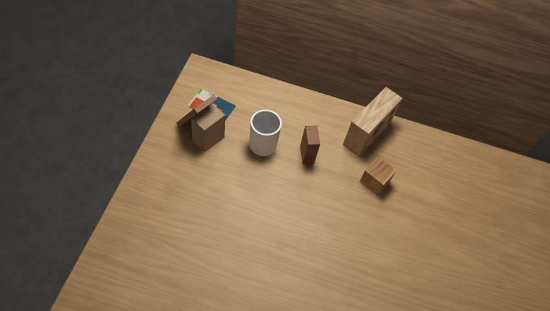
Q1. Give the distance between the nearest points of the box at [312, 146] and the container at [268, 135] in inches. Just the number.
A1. 1.8

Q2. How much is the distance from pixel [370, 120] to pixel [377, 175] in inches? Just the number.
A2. 4.2

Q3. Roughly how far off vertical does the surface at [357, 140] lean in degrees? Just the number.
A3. 0

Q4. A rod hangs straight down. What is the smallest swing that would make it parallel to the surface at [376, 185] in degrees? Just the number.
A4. 0

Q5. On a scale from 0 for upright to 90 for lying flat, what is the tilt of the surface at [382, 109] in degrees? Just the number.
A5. 90

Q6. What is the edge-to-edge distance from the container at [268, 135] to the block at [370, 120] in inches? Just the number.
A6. 5.3

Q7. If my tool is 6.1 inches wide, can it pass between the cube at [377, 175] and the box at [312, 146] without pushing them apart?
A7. No.

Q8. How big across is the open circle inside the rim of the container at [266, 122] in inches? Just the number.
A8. 2.1

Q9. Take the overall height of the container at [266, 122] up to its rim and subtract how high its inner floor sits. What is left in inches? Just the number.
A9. 2.9

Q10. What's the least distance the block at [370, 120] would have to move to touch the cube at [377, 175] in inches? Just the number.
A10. 1.4

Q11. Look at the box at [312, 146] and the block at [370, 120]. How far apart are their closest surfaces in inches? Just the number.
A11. 2.6

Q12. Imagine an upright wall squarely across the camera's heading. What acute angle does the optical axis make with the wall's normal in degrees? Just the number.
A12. 58

